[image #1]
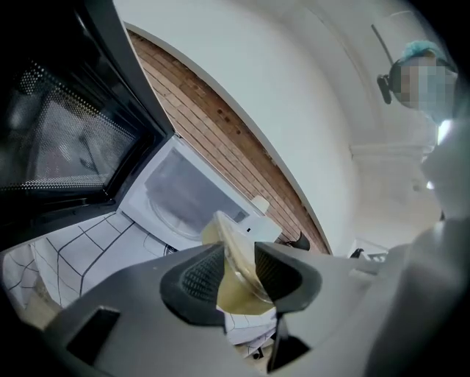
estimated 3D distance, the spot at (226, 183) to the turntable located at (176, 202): 8 inches
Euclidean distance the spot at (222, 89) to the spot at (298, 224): 55 inches
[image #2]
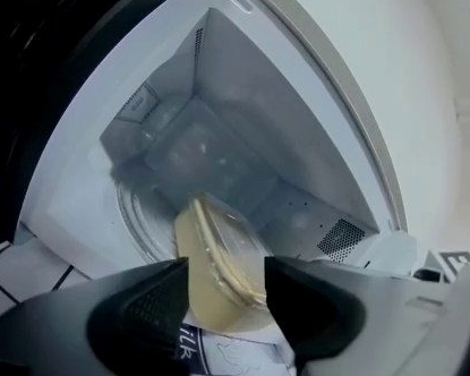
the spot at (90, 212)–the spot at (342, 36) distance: 30 inches
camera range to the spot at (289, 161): 11 inches
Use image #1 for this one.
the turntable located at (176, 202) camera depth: 14 inches
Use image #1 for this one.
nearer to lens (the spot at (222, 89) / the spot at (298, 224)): the spot at (222, 89)
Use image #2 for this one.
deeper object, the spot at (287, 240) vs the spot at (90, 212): the spot at (287, 240)
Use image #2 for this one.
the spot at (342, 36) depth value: 16 inches
